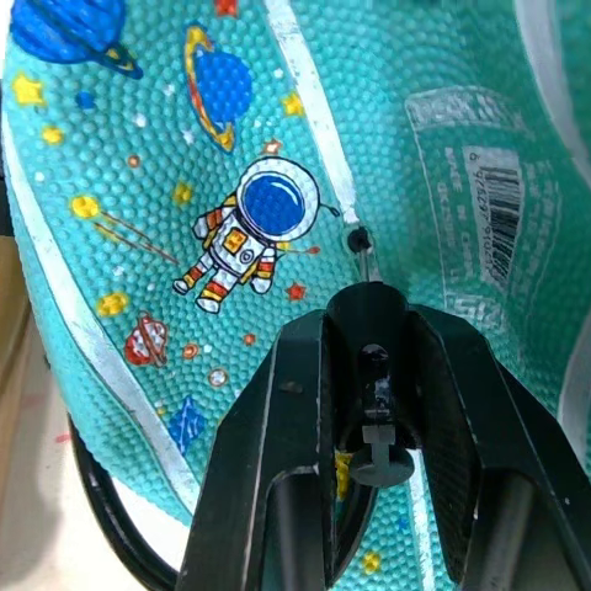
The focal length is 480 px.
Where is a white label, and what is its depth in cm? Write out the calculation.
Pixel: (494, 171)
Edges: (490, 148), (509, 276)
Apparent size = √((509 - 490)² + (276 - 148)²) = 129 px
Real size ≈ 2.6 cm
Distance = focal length · real size / apparent size = 480 · 2.6 / 129 = 9.7 cm
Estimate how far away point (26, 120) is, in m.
0.078
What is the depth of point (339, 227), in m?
0.111
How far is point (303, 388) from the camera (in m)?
0.069
